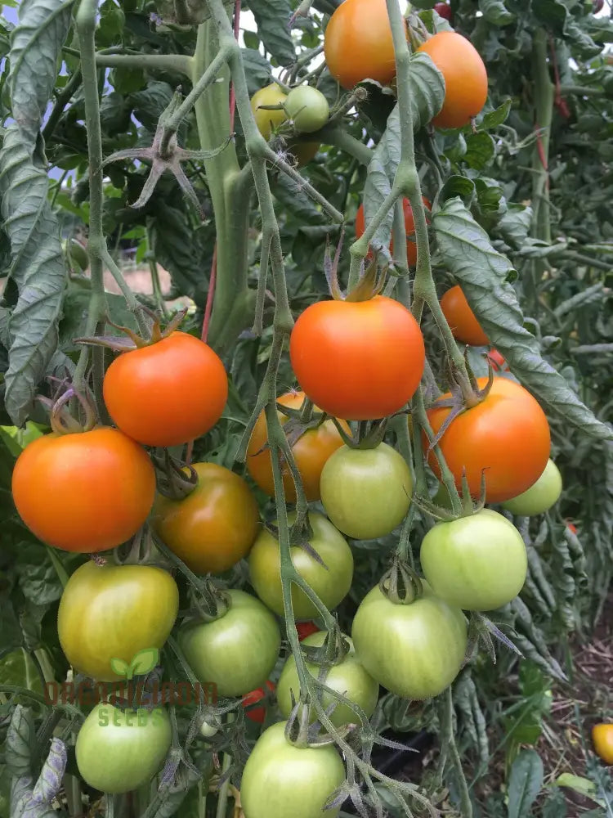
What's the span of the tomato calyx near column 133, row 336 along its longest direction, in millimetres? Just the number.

53

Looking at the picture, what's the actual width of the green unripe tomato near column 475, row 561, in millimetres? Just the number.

47

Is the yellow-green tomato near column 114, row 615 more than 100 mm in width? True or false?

False

